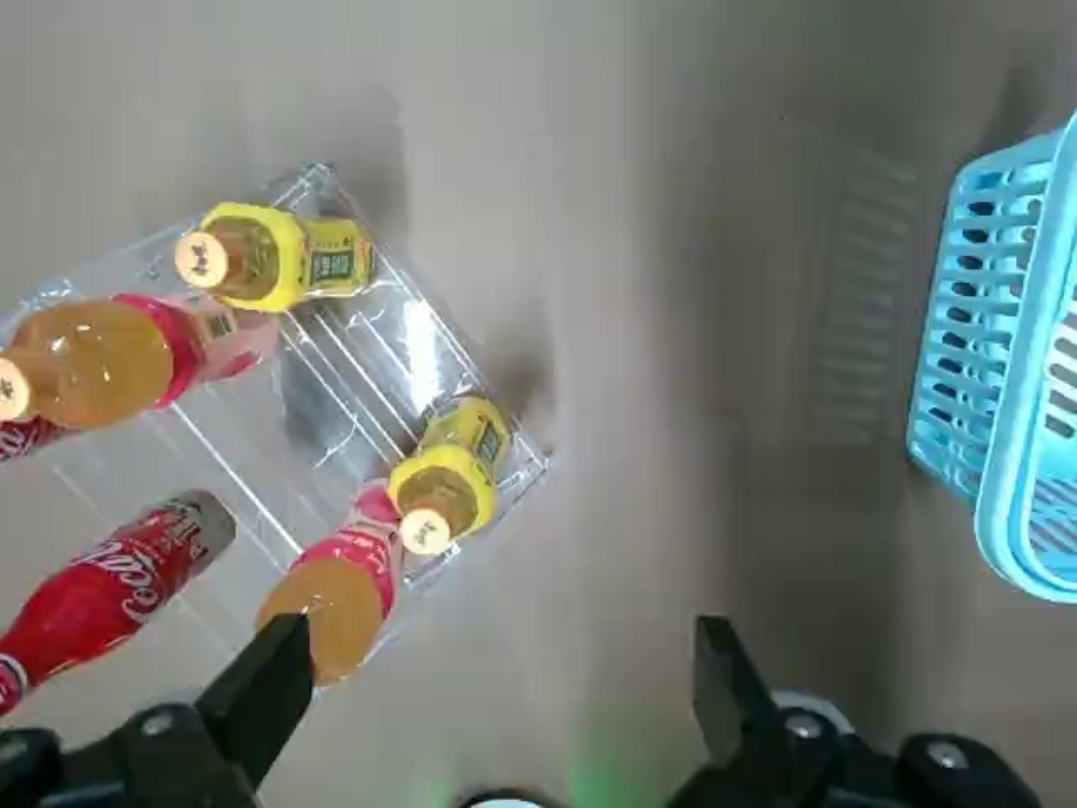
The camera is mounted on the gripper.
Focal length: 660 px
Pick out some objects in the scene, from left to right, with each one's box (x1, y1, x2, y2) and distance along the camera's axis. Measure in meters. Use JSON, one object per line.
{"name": "red Coca-Cola bottle", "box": [0, 490, 236, 715], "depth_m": 0.336}
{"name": "clear plastic tray", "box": [0, 163, 547, 650], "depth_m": 0.590}
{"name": "red Coca-Cola bottle", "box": [0, 417, 71, 463], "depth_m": 0.336}
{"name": "pink label bottle", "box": [114, 293, 279, 407], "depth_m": 0.392}
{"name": "yellow label bottle", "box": [175, 204, 372, 311], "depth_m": 0.366}
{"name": "yellow label bottle", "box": [389, 396, 512, 556], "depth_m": 0.395}
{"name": "light blue plastic basket", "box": [907, 116, 1077, 603], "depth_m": 0.439}

